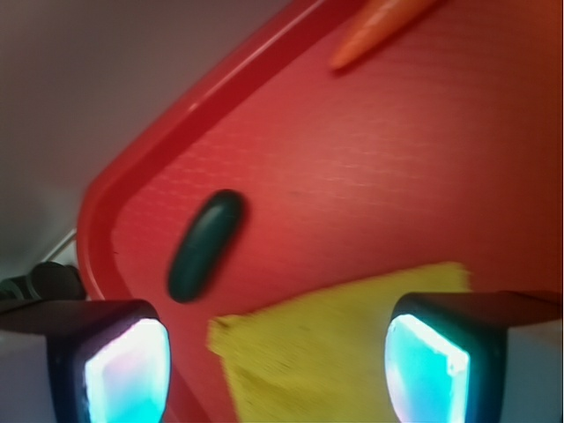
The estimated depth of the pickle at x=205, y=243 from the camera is 17.4 centimetres.
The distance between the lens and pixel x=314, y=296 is 16.8 centimetres.
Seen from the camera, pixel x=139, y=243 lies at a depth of 20.2 centimetres.
